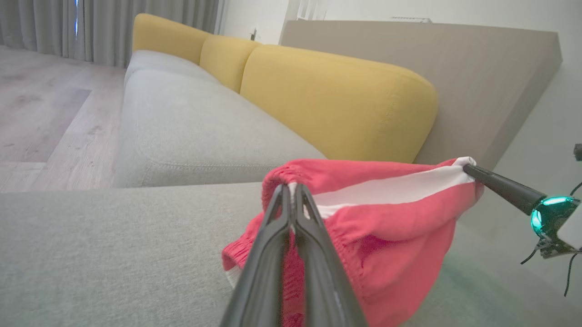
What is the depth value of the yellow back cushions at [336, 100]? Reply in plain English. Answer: It's about 784 millimeters away.
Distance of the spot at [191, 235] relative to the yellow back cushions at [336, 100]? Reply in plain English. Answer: Roughly 699 millimeters in a straight line.
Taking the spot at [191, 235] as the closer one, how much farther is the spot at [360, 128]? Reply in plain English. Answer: The spot at [360, 128] is 482 millimeters farther back.
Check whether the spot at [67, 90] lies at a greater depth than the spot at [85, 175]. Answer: yep
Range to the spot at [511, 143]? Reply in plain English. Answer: I'd estimate 840 millimeters.
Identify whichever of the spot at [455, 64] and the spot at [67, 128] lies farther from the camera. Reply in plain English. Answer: The spot at [67, 128] is farther.
